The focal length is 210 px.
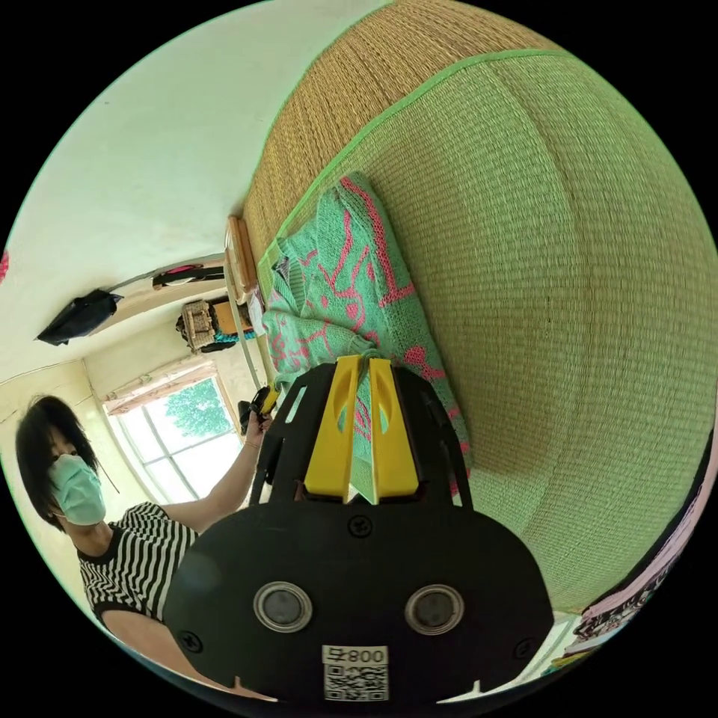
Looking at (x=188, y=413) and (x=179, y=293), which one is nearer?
(x=179, y=293)

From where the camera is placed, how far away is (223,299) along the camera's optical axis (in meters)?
2.486

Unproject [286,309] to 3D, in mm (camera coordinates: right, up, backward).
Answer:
(-216, 157, -564)

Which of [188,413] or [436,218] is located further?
[188,413]

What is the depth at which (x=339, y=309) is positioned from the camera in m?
0.335

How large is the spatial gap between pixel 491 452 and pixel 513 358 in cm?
11.6

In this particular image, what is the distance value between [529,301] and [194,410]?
4.382 meters

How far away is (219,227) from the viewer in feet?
2.580

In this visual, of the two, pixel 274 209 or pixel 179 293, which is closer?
pixel 274 209

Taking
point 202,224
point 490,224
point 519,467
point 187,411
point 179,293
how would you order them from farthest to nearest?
point 187,411 → point 179,293 → point 202,224 → point 519,467 → point 490,224

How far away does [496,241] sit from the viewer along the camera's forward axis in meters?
0.139

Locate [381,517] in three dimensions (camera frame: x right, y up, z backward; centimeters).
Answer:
(0.5, -4.1, -4.7)

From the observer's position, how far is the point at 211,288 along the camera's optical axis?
1.954 metres

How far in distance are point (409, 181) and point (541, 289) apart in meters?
0.175

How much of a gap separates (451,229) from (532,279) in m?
0.090

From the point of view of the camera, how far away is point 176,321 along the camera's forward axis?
8.035 ft

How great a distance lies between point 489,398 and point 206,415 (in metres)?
4.314

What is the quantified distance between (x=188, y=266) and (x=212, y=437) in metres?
3.490

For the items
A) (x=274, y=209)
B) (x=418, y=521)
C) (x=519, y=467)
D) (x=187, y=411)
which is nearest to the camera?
(x=418, y=521)

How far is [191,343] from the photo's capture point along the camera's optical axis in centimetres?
215.2

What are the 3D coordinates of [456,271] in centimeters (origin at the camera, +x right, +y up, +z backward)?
(9.3, 9.2, -18.4)

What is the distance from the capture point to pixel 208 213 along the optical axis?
620 millimetres

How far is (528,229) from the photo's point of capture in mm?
112
